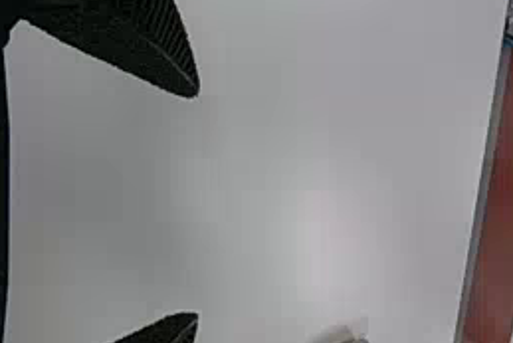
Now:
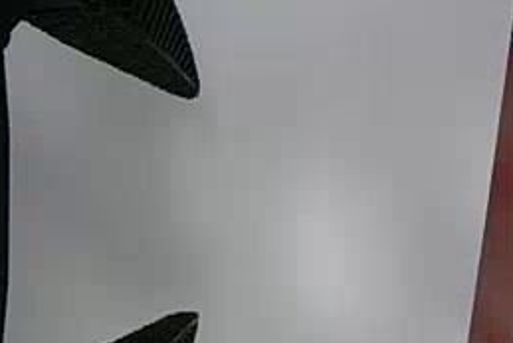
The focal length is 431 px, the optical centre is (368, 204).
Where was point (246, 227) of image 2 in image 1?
[236, 213]
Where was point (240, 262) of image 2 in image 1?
[229, 247]
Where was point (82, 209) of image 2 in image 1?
[77, 188]
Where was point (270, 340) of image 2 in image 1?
[256, 324]
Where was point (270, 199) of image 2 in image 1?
[260, 187]
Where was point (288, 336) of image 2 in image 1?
[274, 321]
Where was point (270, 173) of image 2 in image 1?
[260, 162]
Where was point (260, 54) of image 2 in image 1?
[253, 47]
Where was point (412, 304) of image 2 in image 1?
[399, 297]
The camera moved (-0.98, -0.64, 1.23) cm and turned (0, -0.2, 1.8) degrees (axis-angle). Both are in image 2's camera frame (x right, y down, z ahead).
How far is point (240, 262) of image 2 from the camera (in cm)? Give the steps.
Match in image 1: (229, 247)
Lens distortion: small
Without the rotation = (229, 247) rotated by (0, 0.2, -1.8) degrees = (232, 251)
Parallax in y = 251 - 262 = -11 px
Pixels from centre = 251 - 204 = 47 px
Depth = (focal length * move down - pixels from centre * move ahead) / parallax = (431 * (-0.64) - 47 * 1.23) / (-11) = (-275.84 - 57.81) / (-11) = -333.65 / (-11) = 30.3 cm
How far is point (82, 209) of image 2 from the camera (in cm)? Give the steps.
Match in image 1: (77, 188)
Lens distortion: small
Without the rotation = (77, 188) rotated by (0, 0.2, -1.8) degrees = (79, 197)
Parallax in y = 197 - 209 = -12 px
Pixels from centre = 197 - 204 = -7 px
Depth = (focal length * move down - pixels from centre * move ahead) / parallax = (431 * (-0.64) - (-7) * 1.23) / (-12) = (-275.84 - (-8.61)) / (-12) = -267.23 / (-12) = 22.3 cm
